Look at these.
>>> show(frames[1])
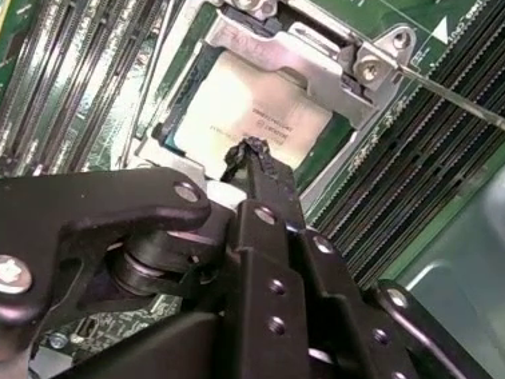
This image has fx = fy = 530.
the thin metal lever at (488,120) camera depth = 7.4 inches
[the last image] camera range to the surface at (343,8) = 6.7 inches
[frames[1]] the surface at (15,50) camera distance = 6.3 inches
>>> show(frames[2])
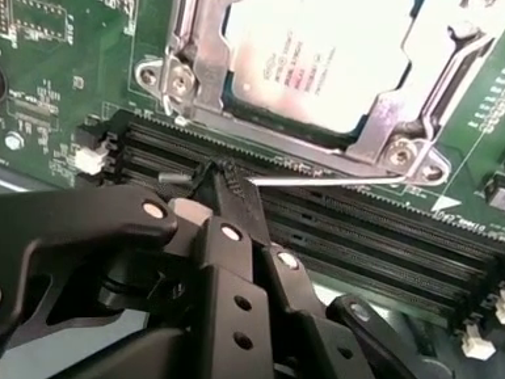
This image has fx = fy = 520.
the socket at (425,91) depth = 5.9 inches
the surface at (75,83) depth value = 7.0 inches
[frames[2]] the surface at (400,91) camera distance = 5.9 inches
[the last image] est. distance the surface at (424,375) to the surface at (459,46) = 3.2 inches
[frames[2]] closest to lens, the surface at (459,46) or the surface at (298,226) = the surface at (459,46)
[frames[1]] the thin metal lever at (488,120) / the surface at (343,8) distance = 2.6 inches
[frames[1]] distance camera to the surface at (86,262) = 3.9 inches
